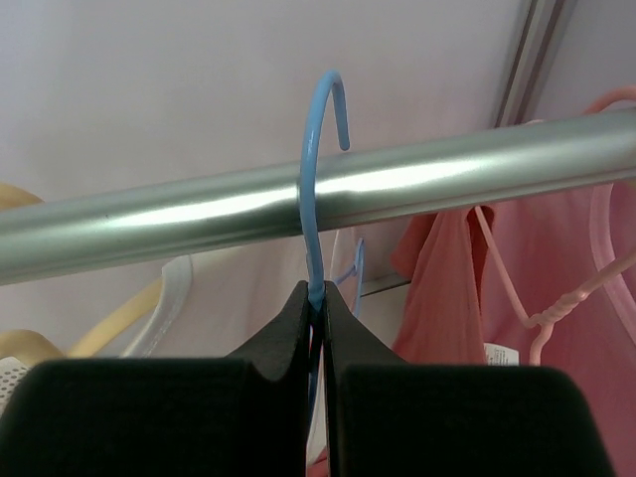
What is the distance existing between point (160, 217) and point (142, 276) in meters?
0.44

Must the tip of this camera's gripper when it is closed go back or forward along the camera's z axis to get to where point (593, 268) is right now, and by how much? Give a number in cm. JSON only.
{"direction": "forward", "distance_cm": 13.8}

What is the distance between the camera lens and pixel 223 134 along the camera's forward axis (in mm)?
377

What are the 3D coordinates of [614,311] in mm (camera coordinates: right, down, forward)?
(209, 50, 275)

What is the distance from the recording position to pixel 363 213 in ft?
0.37

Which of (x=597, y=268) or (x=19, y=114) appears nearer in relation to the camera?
(x=597, y=268)

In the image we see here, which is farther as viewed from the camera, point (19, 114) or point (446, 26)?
point (446, 26)

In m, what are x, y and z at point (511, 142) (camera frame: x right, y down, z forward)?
(0.054, -0.028, 0.110)

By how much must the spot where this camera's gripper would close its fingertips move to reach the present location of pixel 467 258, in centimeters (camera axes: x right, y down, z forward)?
(10.8, -0.4, 13.7)

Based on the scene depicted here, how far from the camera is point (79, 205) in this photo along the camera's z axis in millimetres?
112

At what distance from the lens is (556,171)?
11.0cm

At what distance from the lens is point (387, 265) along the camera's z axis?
65.1cm

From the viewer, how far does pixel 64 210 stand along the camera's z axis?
11.1 centimetres

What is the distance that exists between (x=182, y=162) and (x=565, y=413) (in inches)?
15.85

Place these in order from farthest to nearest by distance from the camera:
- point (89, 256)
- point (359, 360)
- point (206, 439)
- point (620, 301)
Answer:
point (620, 301), point (89, 256), point (359, 360), point (206, 439)

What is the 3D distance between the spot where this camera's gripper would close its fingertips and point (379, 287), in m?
0.52

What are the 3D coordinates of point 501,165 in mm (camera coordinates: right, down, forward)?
(50, -21, 109)

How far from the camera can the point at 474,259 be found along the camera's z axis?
0.30m

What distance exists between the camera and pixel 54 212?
4.37 inches

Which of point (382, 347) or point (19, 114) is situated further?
point (19, 114)

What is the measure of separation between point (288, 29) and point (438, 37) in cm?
14.3

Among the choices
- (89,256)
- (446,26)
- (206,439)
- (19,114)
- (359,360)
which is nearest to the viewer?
(206,439)

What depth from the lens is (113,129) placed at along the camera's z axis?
34.3 centimetres

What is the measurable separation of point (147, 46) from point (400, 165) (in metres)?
0.28

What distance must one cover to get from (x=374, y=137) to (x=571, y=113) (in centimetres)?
19.4

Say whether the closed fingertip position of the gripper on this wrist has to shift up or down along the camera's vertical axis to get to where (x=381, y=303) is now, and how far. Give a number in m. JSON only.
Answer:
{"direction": "down", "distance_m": 0.085}

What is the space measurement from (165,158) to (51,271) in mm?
291
